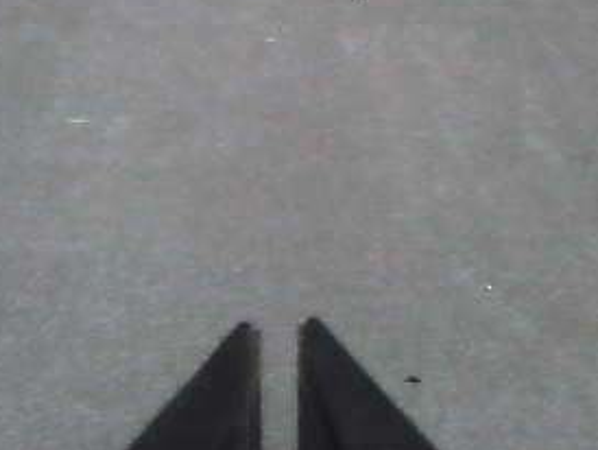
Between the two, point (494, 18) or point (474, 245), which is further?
point (494, 18)

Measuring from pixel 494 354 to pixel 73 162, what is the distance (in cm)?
16.0

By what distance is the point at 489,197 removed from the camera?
0.35 meters

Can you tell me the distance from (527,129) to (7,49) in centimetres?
21.5

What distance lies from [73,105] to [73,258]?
8.9 cm

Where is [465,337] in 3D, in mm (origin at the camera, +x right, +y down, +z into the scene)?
(49, 32, 296)

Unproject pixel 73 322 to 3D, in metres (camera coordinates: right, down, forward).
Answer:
(-0.065, 0.028, 0.291)

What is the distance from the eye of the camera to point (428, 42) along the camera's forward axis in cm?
43.7

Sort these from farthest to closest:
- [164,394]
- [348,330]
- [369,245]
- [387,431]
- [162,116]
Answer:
[162,116] → [369,245] → [348,330] → [164,394] → [387,431]

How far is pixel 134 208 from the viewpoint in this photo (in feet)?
1.09

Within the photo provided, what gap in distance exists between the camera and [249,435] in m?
0.11

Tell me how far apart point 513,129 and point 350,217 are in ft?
0.29

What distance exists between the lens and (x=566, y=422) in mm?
275

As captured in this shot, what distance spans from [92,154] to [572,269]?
17.0cm

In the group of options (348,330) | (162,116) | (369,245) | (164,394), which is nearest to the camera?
(164,394)

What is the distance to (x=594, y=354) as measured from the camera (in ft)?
0.97

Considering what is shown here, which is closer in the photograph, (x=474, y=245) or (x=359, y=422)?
(x=359, y=422)

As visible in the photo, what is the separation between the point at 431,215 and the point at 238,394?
243mm

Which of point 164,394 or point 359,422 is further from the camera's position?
point 164,394

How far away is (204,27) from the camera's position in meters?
0.43

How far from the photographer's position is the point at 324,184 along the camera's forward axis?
0.35m

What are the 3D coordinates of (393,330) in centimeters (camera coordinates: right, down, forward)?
(2.8, 3.1, 29.6)

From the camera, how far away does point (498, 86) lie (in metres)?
0.41
